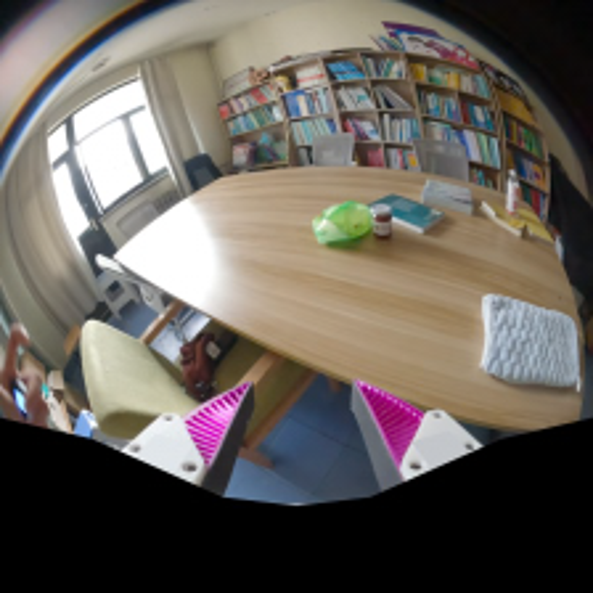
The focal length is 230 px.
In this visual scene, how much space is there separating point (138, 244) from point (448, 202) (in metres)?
1.69

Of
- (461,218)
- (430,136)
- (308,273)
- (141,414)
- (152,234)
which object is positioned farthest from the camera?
(430,136)

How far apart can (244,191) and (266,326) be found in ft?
3.74

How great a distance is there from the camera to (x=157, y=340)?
5.190 feet

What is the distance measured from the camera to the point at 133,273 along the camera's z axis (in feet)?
3.18

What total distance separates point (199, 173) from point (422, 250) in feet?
8.62

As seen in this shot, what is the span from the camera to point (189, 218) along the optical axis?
1245mm

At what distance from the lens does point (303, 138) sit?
2.12m

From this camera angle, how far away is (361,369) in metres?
0.37

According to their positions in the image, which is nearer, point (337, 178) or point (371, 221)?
point (371, 221)

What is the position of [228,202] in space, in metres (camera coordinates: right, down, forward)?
(-0.399, -0.550, 1.247)

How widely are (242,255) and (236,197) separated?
74.7 cm

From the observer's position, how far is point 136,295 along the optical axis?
1.97m

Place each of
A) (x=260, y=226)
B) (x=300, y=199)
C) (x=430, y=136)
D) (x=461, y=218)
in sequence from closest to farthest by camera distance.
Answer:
(x=461, y=218) → (x=260, y=226) → (x=300, y=199) → (x=430, y=136)

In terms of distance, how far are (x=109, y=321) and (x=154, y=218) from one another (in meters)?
1.25

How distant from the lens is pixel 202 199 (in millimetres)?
1517

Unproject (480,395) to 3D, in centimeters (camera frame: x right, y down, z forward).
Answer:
(31.0, 16.9, 26.5)

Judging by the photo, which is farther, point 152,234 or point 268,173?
point 268,173

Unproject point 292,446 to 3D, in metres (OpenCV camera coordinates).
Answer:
(-0.019, 0.659, 0.863)

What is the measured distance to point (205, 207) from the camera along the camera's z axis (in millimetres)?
1310

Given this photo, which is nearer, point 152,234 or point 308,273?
point 308,273

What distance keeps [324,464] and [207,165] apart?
2.99 meters

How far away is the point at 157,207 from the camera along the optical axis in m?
2.15
